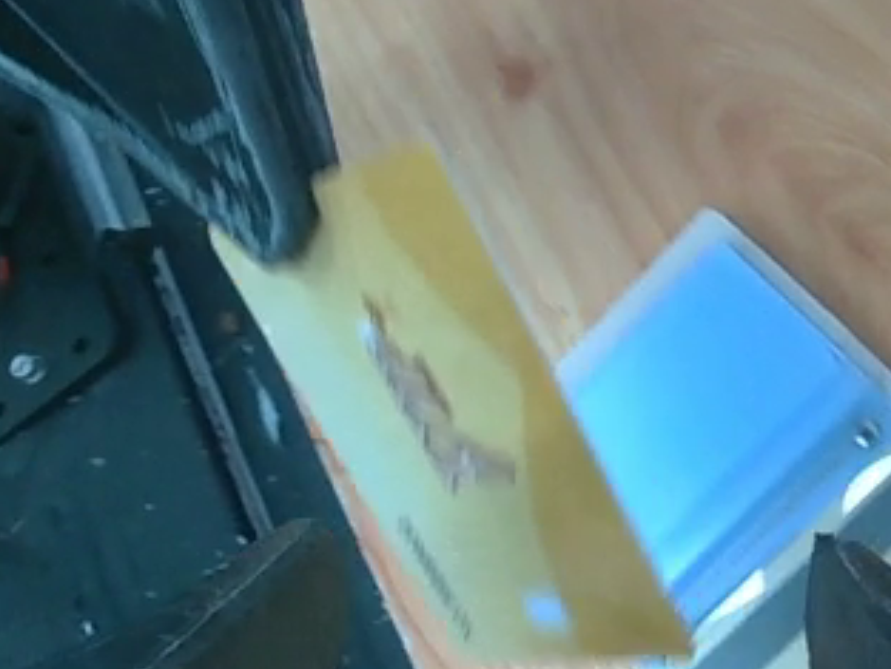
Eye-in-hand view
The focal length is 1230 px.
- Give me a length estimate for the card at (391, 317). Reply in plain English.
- The real-world length of the card at (391, 317) comes to approximately 8.1 cm.
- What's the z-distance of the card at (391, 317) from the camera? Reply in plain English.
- In camera coordinates, the card at (391, 317) has a depth of 17.5 cm.
